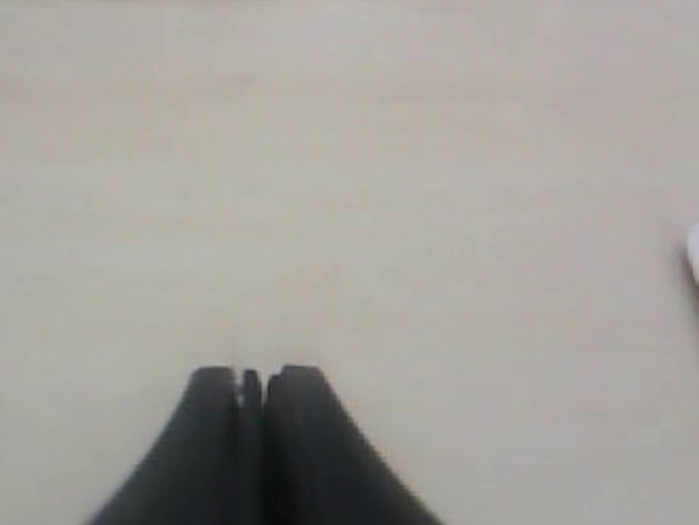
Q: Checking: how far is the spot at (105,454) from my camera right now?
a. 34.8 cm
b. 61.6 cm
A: a. 34.8 cm
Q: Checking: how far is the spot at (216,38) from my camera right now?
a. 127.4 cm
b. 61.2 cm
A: b. 61.2 cm
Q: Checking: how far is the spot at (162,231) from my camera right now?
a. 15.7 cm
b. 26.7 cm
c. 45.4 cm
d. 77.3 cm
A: c. 45.4 cm
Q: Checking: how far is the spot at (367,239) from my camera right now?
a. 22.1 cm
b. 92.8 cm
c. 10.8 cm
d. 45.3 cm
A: d. 45.3 cm
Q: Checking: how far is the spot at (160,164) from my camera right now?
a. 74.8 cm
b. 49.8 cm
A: b. 49.8 cm
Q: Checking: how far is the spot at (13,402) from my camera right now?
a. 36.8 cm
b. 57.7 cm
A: a. 36.8 cm
